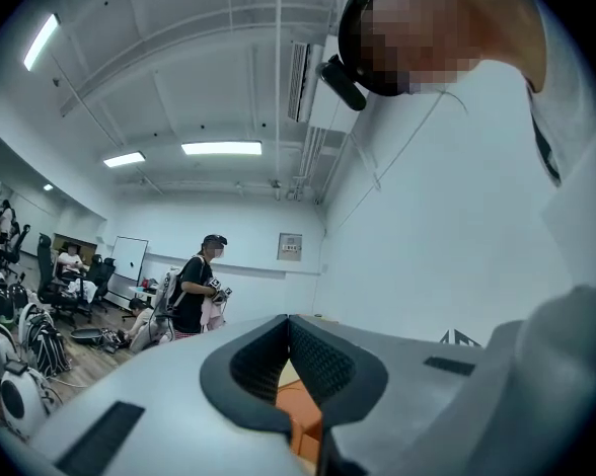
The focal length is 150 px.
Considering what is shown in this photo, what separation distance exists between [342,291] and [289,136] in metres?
2.460

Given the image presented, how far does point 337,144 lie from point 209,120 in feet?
6.879

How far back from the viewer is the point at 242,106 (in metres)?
1.768

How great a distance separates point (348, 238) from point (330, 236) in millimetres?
753

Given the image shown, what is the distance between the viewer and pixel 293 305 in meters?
2.689

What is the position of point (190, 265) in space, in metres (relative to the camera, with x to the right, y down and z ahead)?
(-0.821, 0.214, 1.003)

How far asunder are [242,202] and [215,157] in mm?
1083

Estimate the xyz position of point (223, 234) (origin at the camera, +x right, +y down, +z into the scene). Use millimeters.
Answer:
(-1514, -75, 2912)

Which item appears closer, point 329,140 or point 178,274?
point 178,274

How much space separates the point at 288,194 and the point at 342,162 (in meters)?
1.337

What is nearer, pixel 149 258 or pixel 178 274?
pixel 178 274

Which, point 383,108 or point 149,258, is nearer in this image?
point 383,108

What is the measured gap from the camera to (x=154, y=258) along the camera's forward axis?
256.5cm

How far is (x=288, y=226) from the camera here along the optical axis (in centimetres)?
313.9

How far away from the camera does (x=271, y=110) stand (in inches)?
73.29

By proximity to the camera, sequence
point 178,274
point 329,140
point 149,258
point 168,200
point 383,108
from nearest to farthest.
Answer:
point 178,274
point 383,108
point 329,140
point 149,258
point 168,200

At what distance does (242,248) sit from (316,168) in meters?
2.062

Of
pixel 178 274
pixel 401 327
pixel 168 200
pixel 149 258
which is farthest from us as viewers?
pixel 168 200

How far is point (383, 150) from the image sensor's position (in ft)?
4.406

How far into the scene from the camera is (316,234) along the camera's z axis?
3144mm

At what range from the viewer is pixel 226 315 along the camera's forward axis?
8.241 ft

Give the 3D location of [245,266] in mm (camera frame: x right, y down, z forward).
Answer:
(-988, 552, 2779)

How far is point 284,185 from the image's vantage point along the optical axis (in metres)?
2.948
